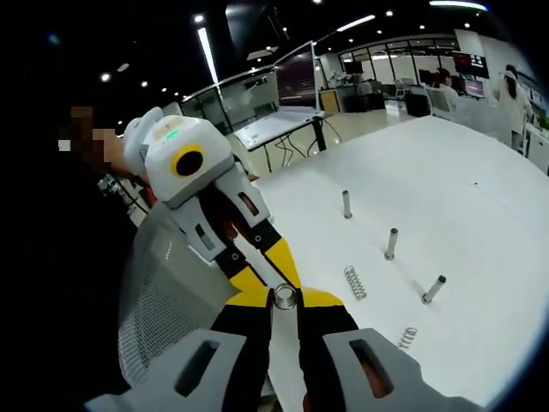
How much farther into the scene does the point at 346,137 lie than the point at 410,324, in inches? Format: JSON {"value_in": 102.3}
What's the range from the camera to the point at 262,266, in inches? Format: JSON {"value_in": 12.2}
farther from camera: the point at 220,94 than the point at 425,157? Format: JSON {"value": true}
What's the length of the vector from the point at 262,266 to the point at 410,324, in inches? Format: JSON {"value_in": 10.1}
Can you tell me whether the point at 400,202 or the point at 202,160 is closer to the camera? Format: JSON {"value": "point at 202,160"}
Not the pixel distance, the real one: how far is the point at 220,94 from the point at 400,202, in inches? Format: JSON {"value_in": 250.7}
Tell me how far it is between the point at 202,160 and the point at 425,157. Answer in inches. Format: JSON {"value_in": 23.0}
